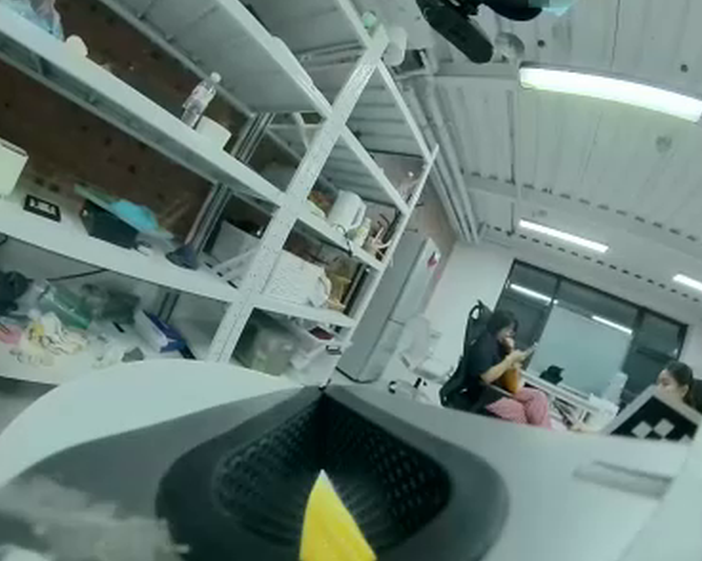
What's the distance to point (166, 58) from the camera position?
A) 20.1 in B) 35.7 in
B)
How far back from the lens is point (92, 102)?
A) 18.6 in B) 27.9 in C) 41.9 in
B)
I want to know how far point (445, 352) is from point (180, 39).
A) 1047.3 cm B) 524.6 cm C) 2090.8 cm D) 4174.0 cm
B)
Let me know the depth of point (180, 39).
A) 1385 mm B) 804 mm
B)
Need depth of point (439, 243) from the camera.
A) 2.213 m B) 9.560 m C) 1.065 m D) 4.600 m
D)
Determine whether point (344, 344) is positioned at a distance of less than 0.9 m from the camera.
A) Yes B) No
B)
